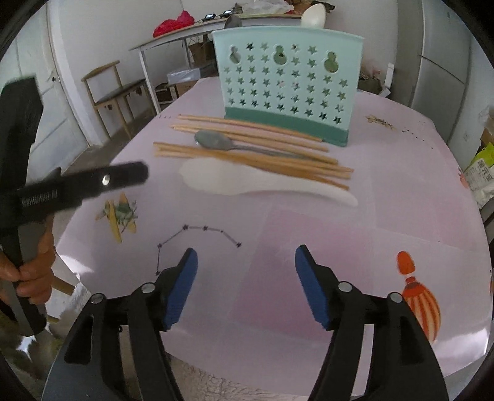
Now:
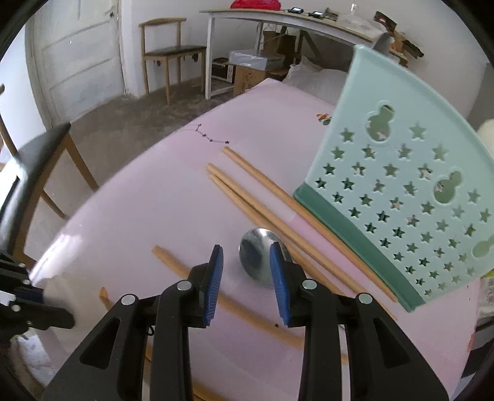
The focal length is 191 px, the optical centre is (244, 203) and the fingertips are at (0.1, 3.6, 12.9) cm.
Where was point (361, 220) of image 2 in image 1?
[273, 107]
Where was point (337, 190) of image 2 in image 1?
[251, 100]
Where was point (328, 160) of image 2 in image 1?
[228, 87]
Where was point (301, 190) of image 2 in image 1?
[228, 113]
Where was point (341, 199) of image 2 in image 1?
[256, 103]
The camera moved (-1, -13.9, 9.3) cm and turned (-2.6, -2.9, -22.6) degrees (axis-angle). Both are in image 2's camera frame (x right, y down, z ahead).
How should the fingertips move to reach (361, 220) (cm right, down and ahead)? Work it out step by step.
In image 1: (273, 107)
Lens distortion: too large to triangulate
Depth ≈ 13.5 cm
Right of the camera ≈ 9.6 cm
Down from the camera ≈ 1.4 cm
From the fingertips = (right, down, depth) - fingertips = (9.6, 1.4, 13.5) - (0.1, 3.6, 12.9) = (9.5, -2.2, 0.6) cm
Between the fingers? no
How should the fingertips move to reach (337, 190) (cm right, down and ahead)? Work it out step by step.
In image 1: (251, 100)
Lens distortion: too large to triangulate
Depth ≈ 14.2 cm
Right of the camera ≈ 7.5 cm
Down from the camera ≈ -1.1 cm
From the fingertips = (right, down, depth) - fingertips = (7.5, -1.1, 14.2) - (0.1, 3.6, 12.9) = (7.4, -4.7, 1.3) cm
Between the fingers? no
